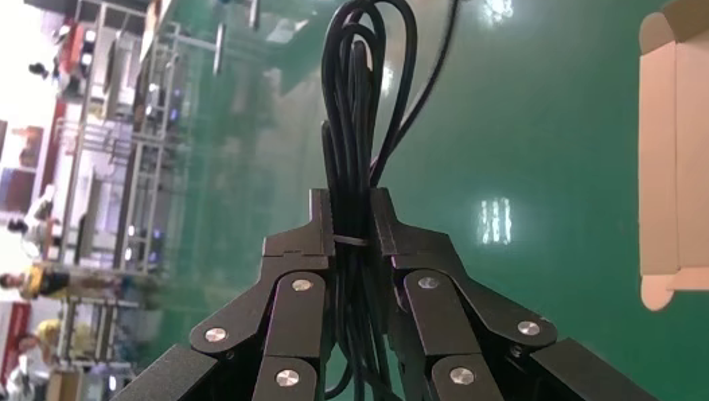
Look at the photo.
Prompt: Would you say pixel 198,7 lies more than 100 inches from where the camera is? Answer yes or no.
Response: Yes.

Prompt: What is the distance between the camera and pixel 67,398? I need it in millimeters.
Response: It's roughly 2914 millimeters from the lens.

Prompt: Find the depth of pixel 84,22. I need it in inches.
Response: 116.6 inches or so.

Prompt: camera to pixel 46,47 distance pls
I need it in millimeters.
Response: It's roughly 3054 millimeters from the lens.

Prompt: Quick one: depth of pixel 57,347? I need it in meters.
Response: The depth is 2.917 meters.

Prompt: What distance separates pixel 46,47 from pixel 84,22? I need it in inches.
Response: roughly 11.5 inches

